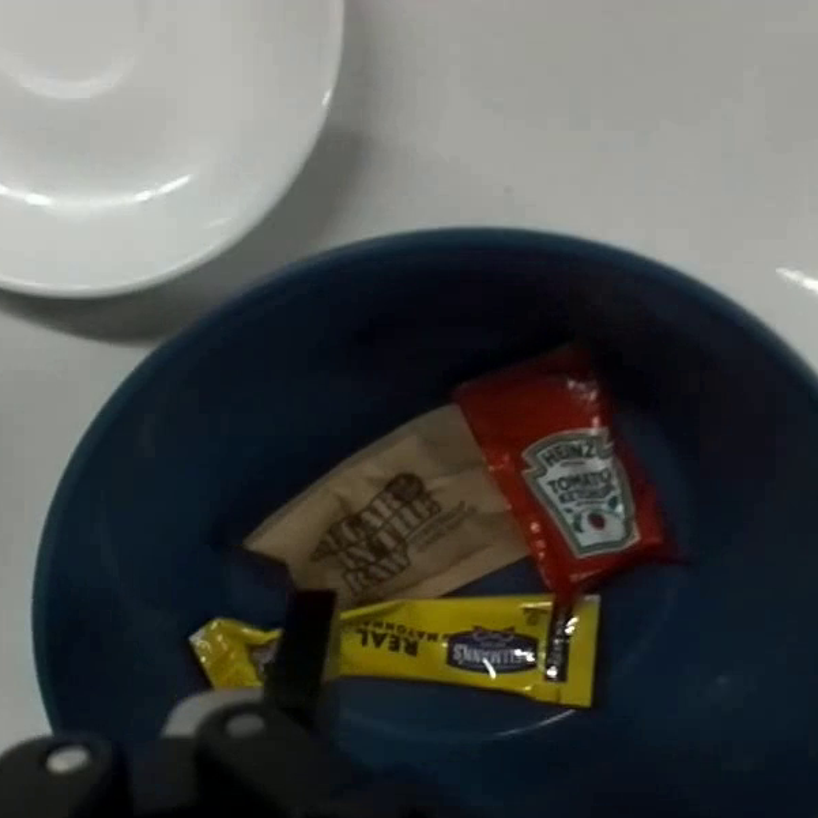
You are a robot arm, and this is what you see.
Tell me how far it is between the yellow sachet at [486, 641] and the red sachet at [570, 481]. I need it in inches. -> Straight line: 1.8 in.
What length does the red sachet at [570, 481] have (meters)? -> Approximately 0.057 m.
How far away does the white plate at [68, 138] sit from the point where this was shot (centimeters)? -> It's 22.1 cm away.
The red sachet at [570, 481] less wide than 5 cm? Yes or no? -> Yes.
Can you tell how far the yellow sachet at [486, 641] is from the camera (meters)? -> I'd say 0.249 m.
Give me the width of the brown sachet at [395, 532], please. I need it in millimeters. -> Looks like 54 mm.
